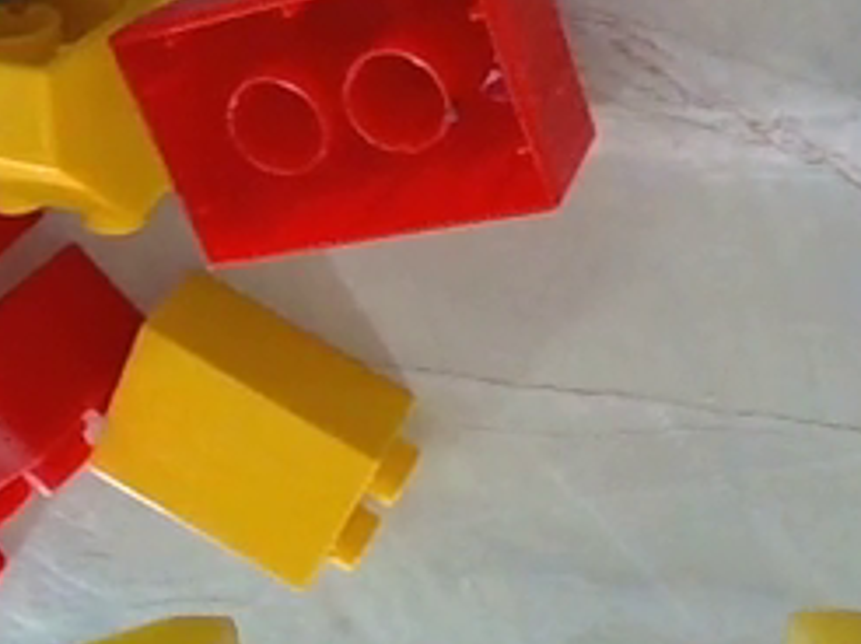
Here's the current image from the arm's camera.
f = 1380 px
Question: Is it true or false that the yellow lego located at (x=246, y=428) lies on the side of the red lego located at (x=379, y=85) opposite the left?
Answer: false

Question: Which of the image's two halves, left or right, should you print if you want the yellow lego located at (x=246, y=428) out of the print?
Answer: right

